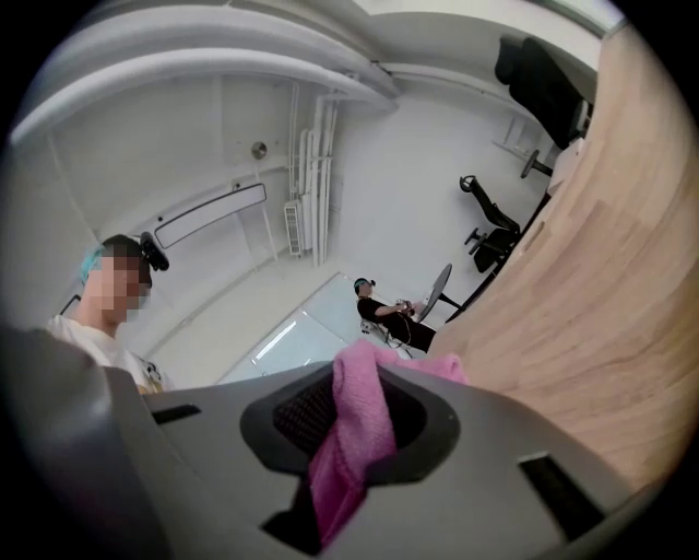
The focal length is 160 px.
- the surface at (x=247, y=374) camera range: 184 centimeters.
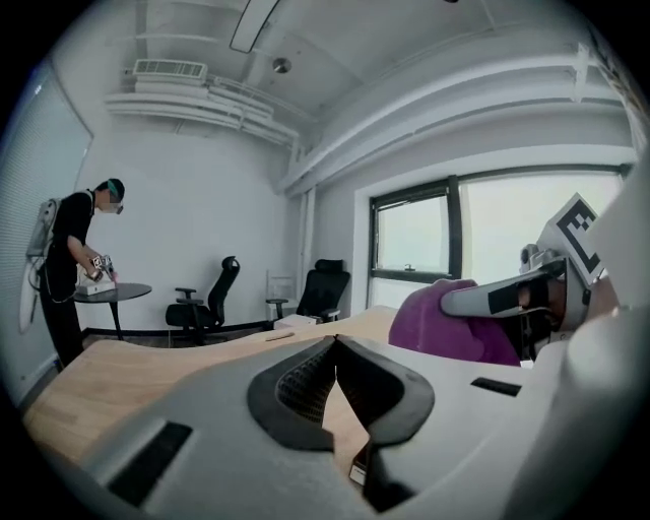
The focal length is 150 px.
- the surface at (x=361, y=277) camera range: 160 centimeters.
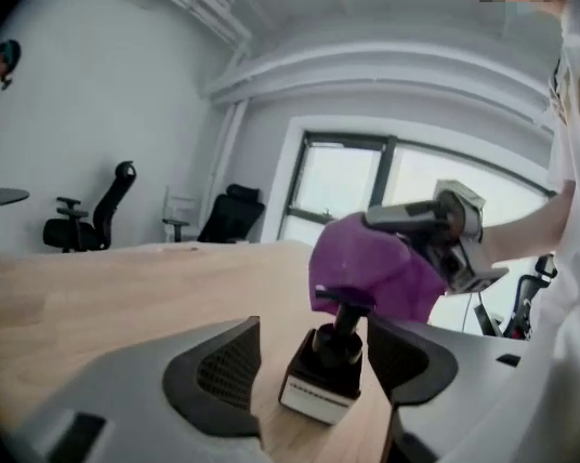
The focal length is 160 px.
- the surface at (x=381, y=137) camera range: 121 centimeters.
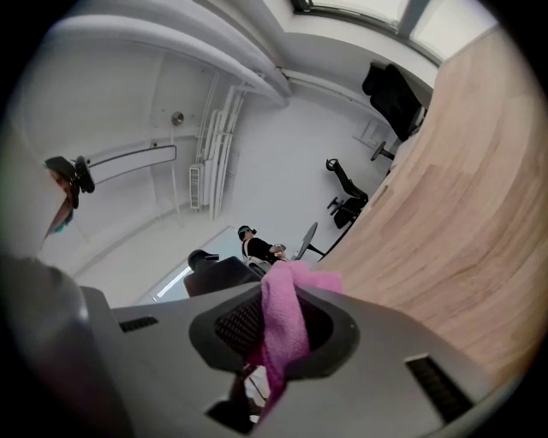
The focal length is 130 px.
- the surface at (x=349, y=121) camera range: 139 centimeters.
